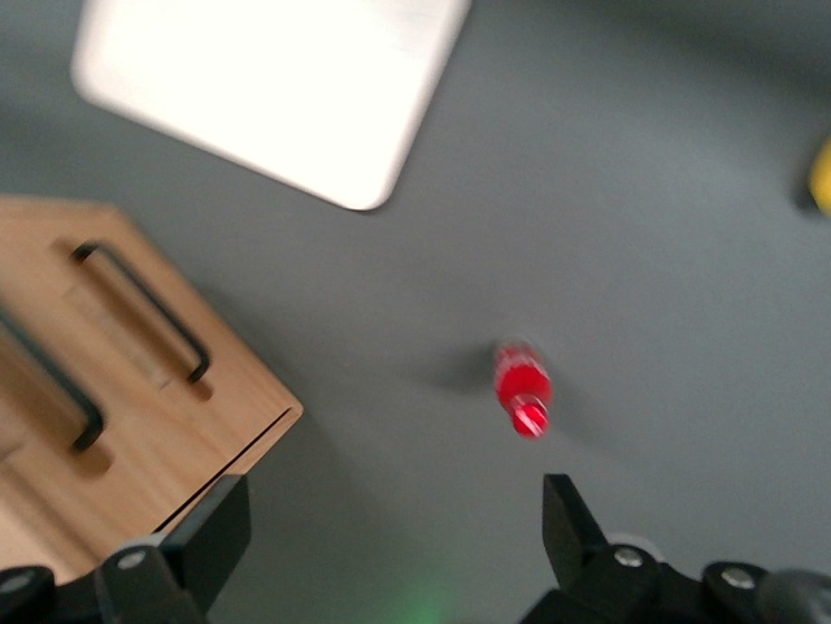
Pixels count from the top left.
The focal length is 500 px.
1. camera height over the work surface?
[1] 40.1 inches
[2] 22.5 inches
2
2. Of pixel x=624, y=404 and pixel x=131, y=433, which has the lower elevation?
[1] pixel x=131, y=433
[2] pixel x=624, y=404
2
